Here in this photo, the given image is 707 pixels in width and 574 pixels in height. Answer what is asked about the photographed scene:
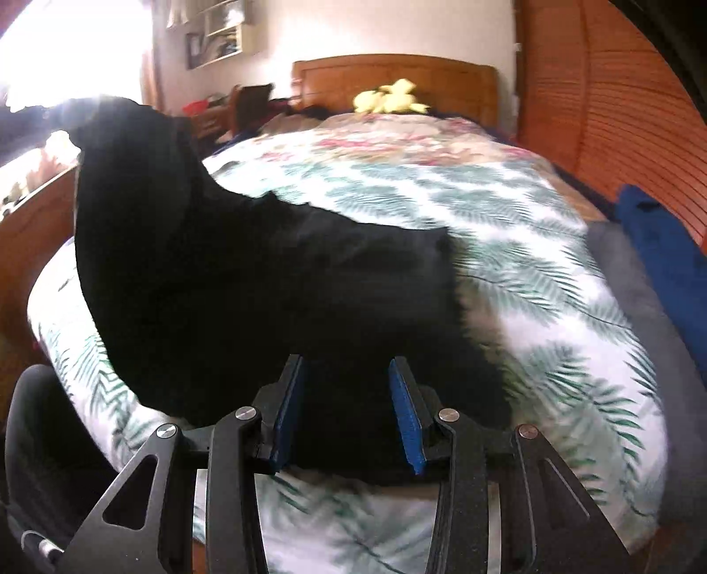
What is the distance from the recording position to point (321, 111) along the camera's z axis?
1.505 metres

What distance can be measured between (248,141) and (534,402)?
4.924ft

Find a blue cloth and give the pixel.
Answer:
[663,247]

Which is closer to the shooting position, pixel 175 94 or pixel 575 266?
pixel 575 266

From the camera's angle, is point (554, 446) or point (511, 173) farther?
point (511, 173)

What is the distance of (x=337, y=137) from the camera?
1.111 m

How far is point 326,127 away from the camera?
4.423 ft

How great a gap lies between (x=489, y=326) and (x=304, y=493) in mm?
212

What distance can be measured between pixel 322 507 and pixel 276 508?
2.8 cm

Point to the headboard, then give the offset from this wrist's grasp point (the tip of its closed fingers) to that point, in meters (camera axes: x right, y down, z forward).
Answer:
(397, 71), offset (0.359, -1.559, 1.245)

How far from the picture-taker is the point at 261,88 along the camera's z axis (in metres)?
1.254

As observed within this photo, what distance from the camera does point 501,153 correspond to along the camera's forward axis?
2.139 ft

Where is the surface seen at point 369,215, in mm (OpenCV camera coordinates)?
(39, -126, 429)

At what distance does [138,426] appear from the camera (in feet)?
0.504

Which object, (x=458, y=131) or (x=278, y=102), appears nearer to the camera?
(x=458, y=131)

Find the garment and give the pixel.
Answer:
(248, 282)

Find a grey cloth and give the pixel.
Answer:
[627,282]

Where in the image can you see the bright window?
[66, 44]

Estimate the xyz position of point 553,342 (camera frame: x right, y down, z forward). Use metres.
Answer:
(0.194, 0.047, 0.196)

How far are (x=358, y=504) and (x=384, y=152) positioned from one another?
2.987 feet

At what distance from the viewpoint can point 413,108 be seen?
134.5 cm

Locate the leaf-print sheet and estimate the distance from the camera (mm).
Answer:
(507,220), 383 mm

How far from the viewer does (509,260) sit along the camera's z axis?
0.308 metres
